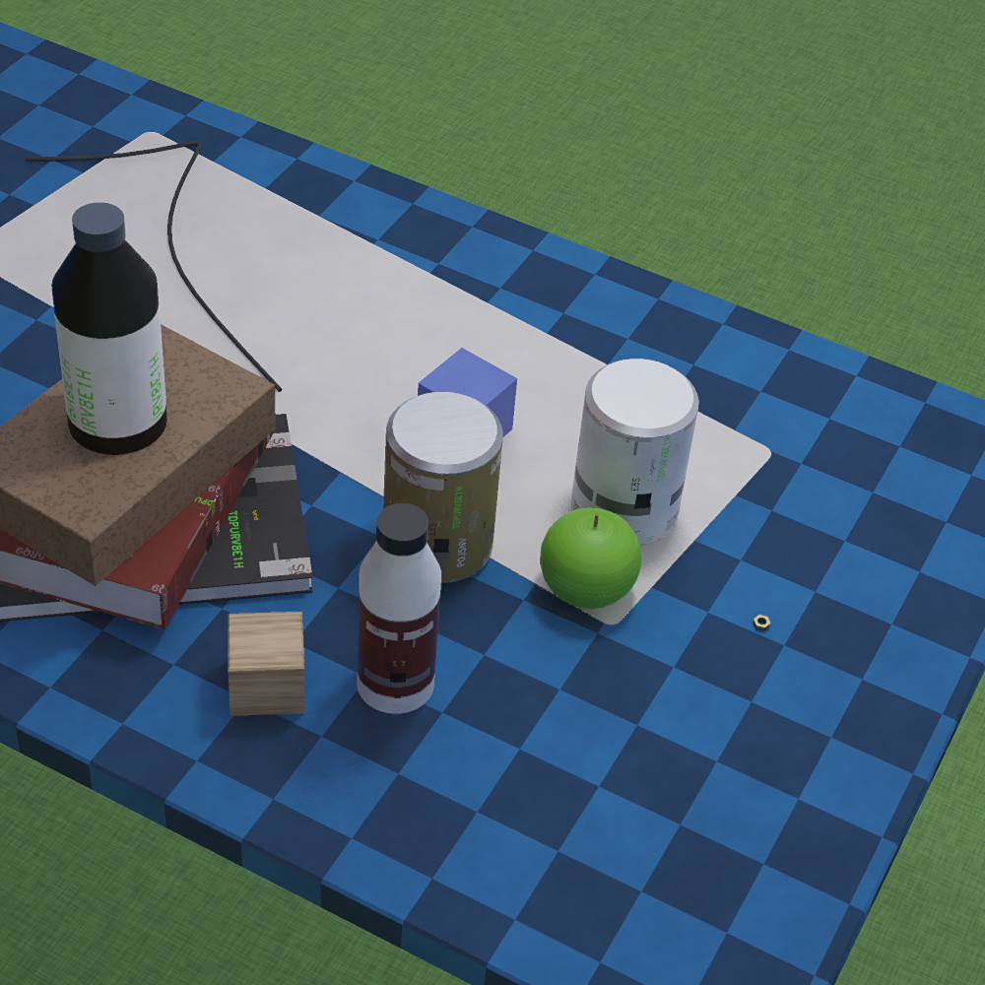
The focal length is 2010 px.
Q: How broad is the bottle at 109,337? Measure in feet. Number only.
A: 0.2
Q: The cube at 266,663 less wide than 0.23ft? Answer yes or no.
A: Yes.
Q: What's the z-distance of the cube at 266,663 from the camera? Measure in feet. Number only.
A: 4.0
